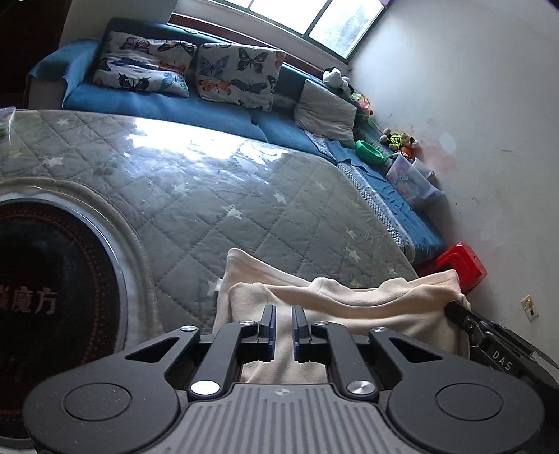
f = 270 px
(1) Going by depth from the camera, is the cream garment at (x=339, y=306) the nearer one relative to pixel (x=329, y=70)? Write 1 for yes and 0 for no.
Solution: 1
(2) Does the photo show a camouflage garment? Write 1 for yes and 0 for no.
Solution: 0
(3) Depth reading at pixel (x=91, y=172), in centimeters?
Solution: The distance between the lens and pixel (x=91, y=172) is 26 cm.
(4) is there a quilted grey tabletop here
Write 1 for yes and 0 for no.
Solution: 1
